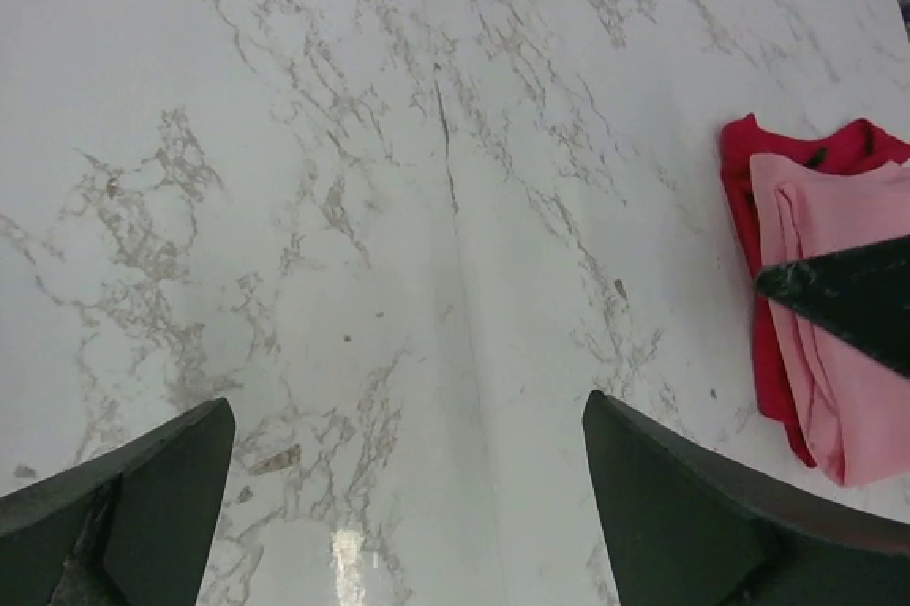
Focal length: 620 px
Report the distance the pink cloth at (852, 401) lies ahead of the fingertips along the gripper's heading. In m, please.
0.129 m.
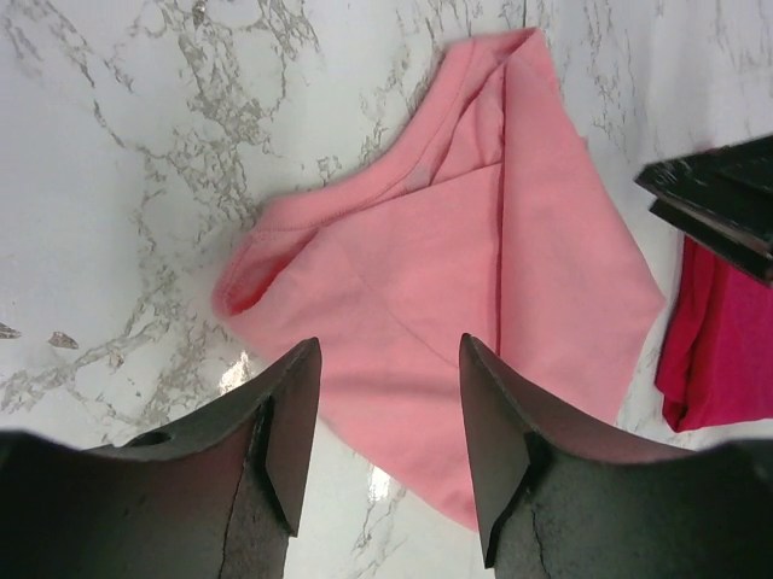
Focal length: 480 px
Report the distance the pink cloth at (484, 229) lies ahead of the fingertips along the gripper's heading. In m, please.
0.115 m.
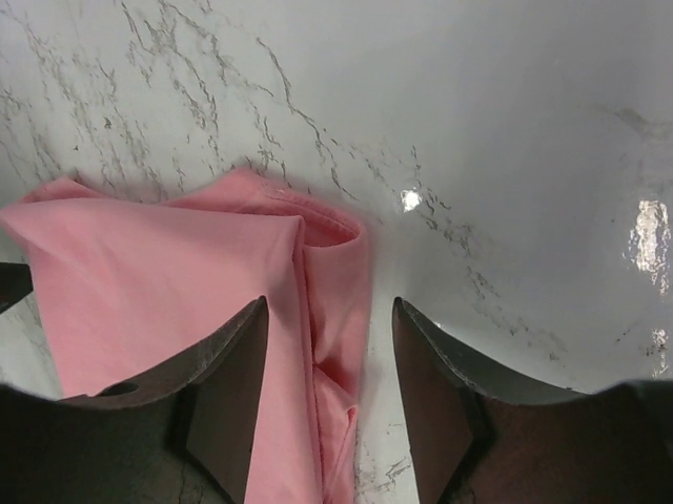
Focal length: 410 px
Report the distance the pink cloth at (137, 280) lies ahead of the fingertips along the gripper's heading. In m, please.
0.041 m.
